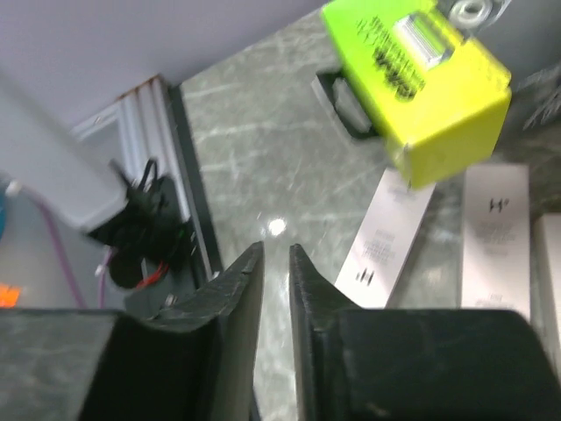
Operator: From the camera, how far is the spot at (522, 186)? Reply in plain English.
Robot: Somewhere near 336 millimeters.
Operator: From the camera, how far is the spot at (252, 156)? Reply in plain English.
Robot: Somewhere near 489 millimeters.
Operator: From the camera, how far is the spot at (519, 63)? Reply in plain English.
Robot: Somewhere near 136 millimeters.
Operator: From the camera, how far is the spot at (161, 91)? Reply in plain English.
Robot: Somewhere near 586 millimeters.
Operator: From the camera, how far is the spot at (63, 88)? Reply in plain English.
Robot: Somewhere near 555 millimeters.
